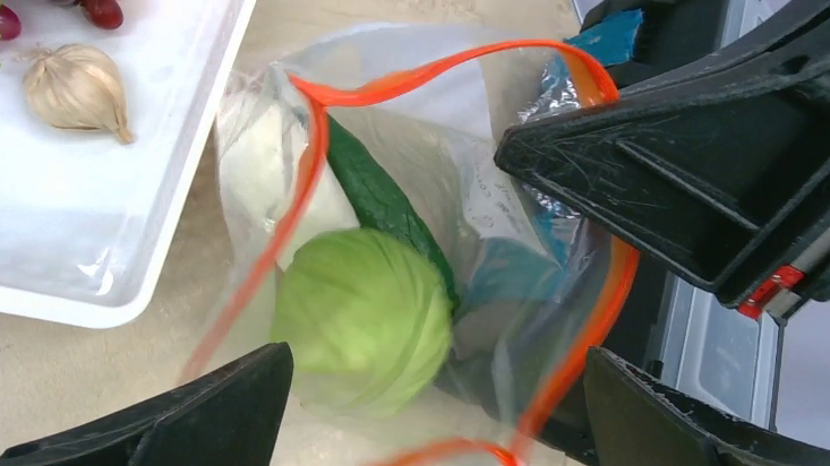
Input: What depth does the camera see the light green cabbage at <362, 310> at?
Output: approximately 24.8 cm
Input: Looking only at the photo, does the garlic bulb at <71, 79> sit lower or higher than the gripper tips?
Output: higher
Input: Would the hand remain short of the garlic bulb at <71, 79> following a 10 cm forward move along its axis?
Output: yes
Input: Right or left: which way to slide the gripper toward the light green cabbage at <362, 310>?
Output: left
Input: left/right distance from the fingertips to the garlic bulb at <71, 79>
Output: left: 19.6 cm
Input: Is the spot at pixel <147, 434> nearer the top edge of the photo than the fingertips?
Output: no
